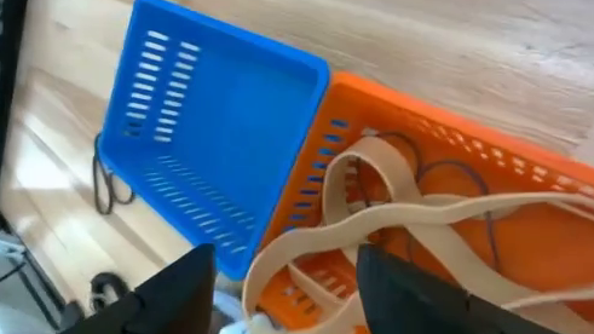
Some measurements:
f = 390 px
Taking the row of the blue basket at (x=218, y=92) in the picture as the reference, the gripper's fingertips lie below it.
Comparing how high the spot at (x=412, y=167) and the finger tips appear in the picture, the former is higher.
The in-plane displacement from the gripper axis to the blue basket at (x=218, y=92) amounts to 3.4 cm to the left and 2.5 cm up.
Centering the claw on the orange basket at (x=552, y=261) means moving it 11.6 cm to the right and 2.9 cm down.
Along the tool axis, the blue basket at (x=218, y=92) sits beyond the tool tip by 18.8 cm.
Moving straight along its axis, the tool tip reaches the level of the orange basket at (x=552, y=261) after 4.8 cm.
